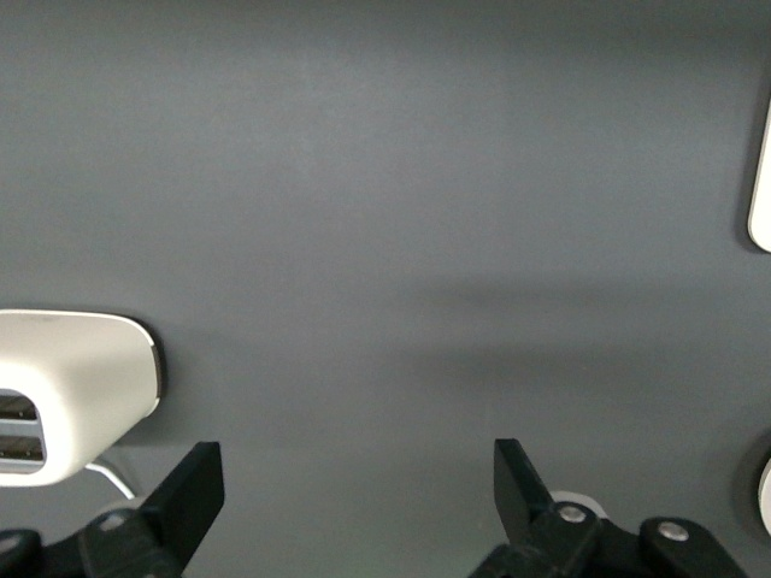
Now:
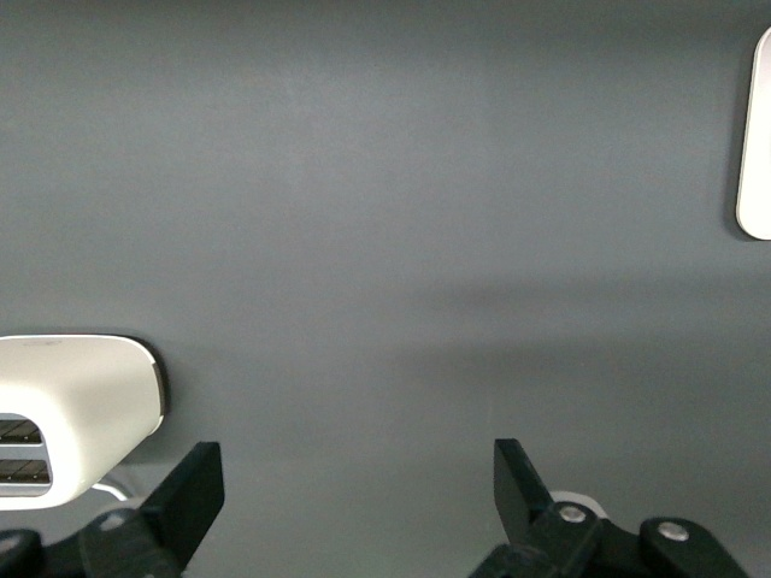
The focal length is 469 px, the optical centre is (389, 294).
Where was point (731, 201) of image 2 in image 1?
[744, 212]
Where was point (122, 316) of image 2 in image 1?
[122, 295]
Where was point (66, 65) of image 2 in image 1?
[77, 36]
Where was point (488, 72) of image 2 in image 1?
[508, 68]
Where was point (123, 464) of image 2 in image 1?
[117, 445]
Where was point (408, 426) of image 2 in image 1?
[406, 421]
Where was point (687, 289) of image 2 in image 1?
[693, 298]
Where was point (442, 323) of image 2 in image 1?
[446, 319]
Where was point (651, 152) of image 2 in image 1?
[666, 158]
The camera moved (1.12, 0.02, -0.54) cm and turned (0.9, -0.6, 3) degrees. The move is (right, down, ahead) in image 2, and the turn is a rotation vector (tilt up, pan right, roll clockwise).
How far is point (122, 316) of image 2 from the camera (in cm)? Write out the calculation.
Match in image 1: (122, 295)
Lens distortion: small
Corrected for the turn = (122, 295) rotated by (-0.9, 0.6, -3) degrees = (129, 316)
Parallax in x = 129 - 122 = 7 px, too small to triangulate
Estimated depth: about 56.1 cm
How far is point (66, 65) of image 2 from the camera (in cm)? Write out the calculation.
Match in image 1: (77, 36)
Lens distortion: small
Corrected for the turn = (77, 36) rotated by (-0.9, 0.6, -3) degrees = (74, 63)
Parallax in x = 74 - 66 = 8 px, too small to triangulate
Estimated depth: about 49.8 cm
